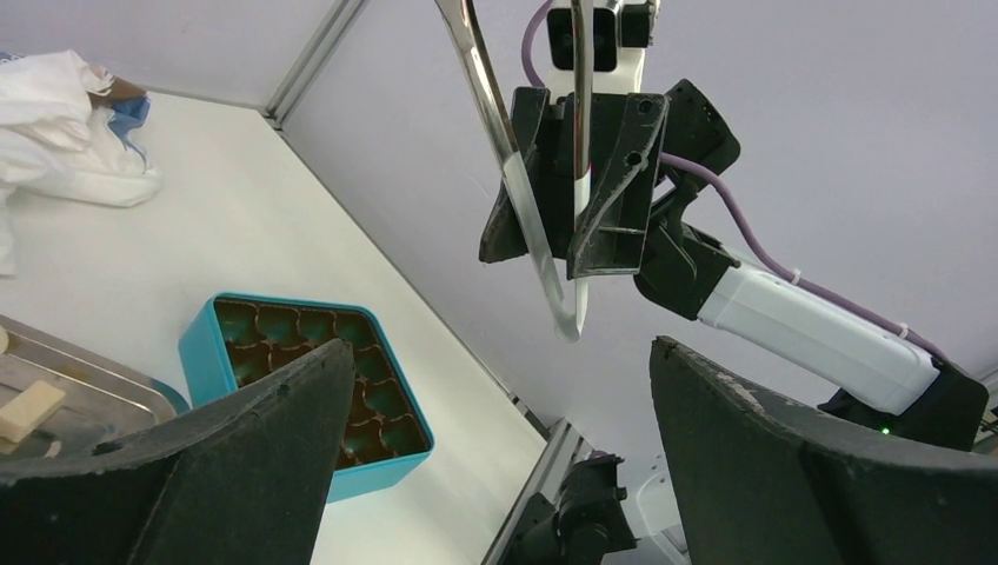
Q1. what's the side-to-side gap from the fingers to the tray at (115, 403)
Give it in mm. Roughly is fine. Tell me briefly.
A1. It comes to 285 millimetres to the left.

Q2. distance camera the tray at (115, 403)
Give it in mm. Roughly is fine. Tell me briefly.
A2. The depth is 370 millimetres.

